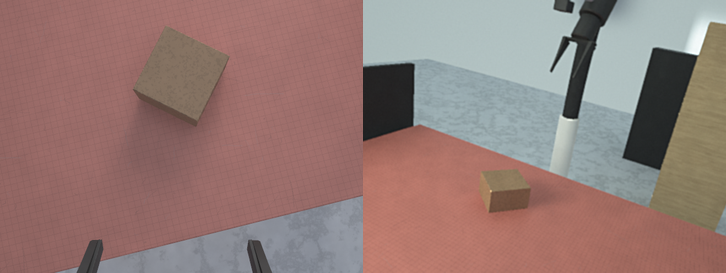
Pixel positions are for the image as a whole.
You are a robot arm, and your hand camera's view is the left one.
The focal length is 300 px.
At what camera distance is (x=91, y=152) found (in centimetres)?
43.2

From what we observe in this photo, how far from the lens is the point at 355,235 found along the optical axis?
1.228 metres

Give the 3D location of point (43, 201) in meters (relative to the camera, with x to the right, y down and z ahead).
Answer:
(-0.193, 0.091, 0.426)

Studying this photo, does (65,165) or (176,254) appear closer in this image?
(65,165)

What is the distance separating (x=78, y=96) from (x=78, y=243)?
206 mm

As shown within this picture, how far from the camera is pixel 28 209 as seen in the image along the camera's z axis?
426mm

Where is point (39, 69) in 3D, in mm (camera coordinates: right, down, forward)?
(-206, -97, 445)

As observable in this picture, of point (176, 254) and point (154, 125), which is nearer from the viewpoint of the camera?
point (154, 125)

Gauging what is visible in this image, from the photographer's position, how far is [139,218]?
42.2cm

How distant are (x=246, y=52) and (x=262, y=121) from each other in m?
0.103

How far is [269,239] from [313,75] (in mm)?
956

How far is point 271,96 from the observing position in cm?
43.6

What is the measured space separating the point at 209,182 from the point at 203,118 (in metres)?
0.091

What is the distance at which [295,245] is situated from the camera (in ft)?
4.028

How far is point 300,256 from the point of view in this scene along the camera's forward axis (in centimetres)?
122.3

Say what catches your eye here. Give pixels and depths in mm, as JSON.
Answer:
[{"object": "box", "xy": [180, 75], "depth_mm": 384}]

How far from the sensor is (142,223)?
0.421 m

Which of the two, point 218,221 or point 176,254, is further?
point 176,254
